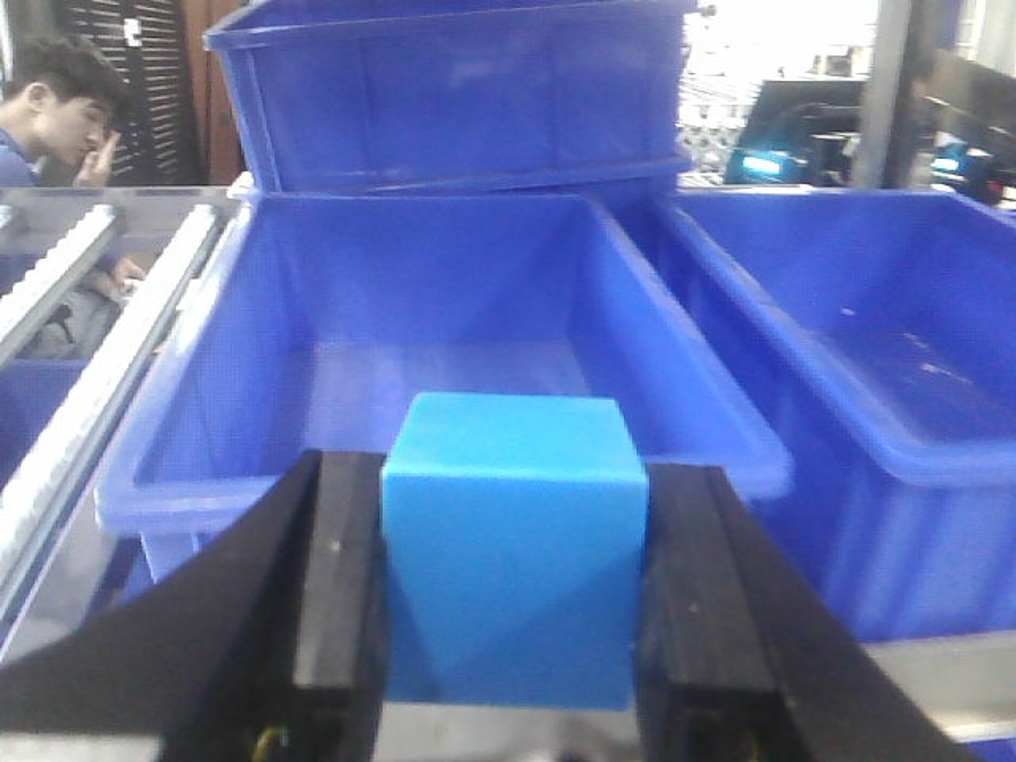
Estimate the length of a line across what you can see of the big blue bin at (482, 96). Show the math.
Physical size: about 44.0 cm
Endpoints: (230, 96), (677, 96)
Size in pixels = 677 - 230 = 447 px
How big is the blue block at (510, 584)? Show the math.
Physical size: about 4.5 cm
Endpoints: (506, 703), (518, 395)
Size in pixels = sqrt((518 - 506)^2 + (703 - 395)^2) = 308 px
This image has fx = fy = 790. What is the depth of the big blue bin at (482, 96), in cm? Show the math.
Distance = focal length * physical size / size in pixels = 790 * 44.0 / 447 = 77.8 cm
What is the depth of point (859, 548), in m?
0.493
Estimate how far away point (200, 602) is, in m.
0.077
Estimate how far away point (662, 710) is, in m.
0.084
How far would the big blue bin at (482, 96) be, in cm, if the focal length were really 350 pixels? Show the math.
Distance = focal length * physical size / size in pixels = 350 * 44.0 / 447 = 34.5 cm
